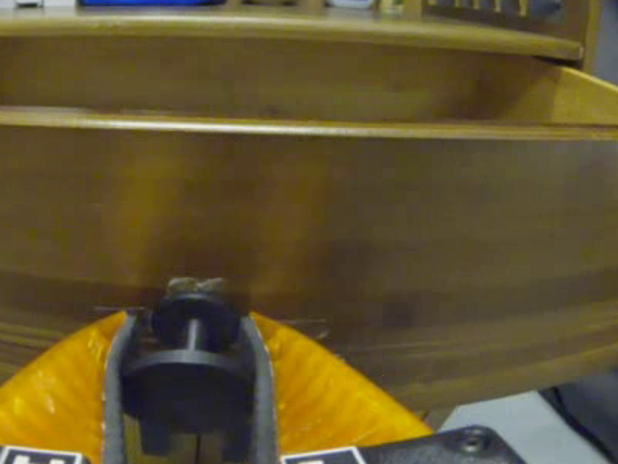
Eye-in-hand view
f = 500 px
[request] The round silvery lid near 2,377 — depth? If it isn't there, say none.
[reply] none
[request] Determine whether point 592,268 or point 154,133 is closer to the camera.
[reply] Point 154,133
[request] Determine whether the countertop near 214,23 is positioned at a distance of less than 190mm from the camera. (Y/N)
If it isn't there, say none.
[reply] N
[request] Let me know the depth of point 362,268.
[reply] Approximately 157mm
